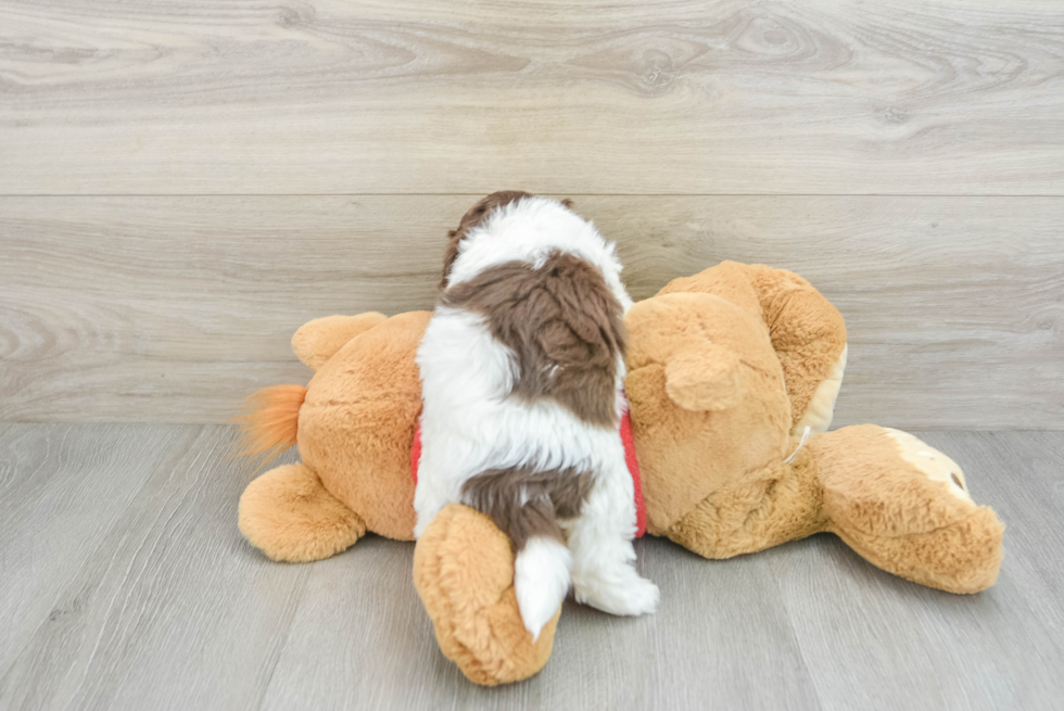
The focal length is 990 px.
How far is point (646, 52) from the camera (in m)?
0.676
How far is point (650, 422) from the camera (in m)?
0.605
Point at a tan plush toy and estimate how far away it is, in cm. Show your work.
Position in the image: (685, 442)
Edge pixels: (245, 491), (940, 453)
Size in the image = sqrt((940 - 245)^2 + (491 - 453)^2) = 696 px
Real size: about 44.1 cm
Distance = focal length * real size / size in the image = 990 * 44.1 / 696 = 62.7 cm
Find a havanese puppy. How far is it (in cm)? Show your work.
Position in the image: (534, 403)
Edge pixels: (505, 194), (537, 637)
Size in the image = sqrt((537 - 505)^2 + (637 - 194)^2) = 444 px
Real size: about 25.4 cm
Distance = focal length * real size / size in the image = 990 * 25.4 / 444 = 56.6 cm
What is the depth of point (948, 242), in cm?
72.4
